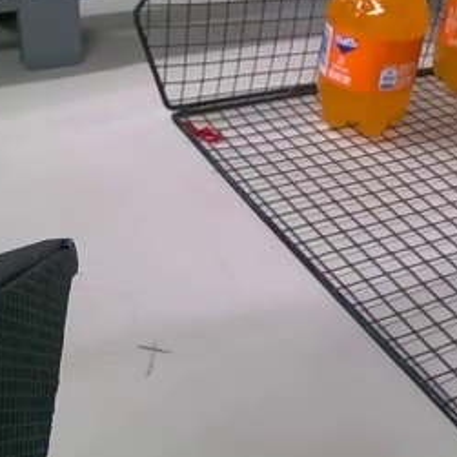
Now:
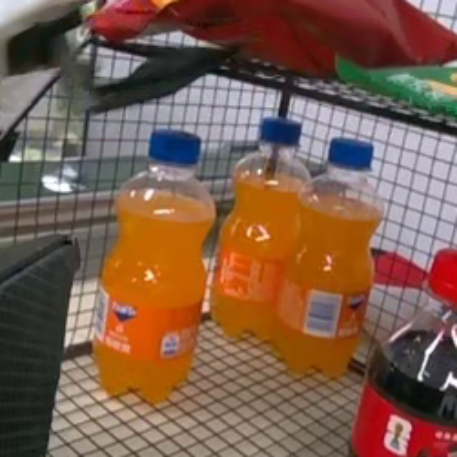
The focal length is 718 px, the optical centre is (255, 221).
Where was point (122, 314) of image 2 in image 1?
[344, 46]
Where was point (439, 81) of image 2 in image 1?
out of view
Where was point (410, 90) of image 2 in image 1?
out of view
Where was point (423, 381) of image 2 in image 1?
out of view
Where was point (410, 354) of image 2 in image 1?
out of view
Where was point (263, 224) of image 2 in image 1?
out of view
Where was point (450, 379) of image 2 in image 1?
out of view
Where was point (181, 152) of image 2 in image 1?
out of view
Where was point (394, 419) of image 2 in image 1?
out of view
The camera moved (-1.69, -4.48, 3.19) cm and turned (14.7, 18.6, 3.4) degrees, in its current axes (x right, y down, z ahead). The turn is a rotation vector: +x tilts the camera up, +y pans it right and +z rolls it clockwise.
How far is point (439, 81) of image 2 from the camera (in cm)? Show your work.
Same point in image 1: out of view, so can't triangulate
Depth ≈ 29.5 cm
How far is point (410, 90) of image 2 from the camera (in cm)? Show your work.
Same point in image 1: out of view, so can't triangulate
Depth ≈ 26.5 cm
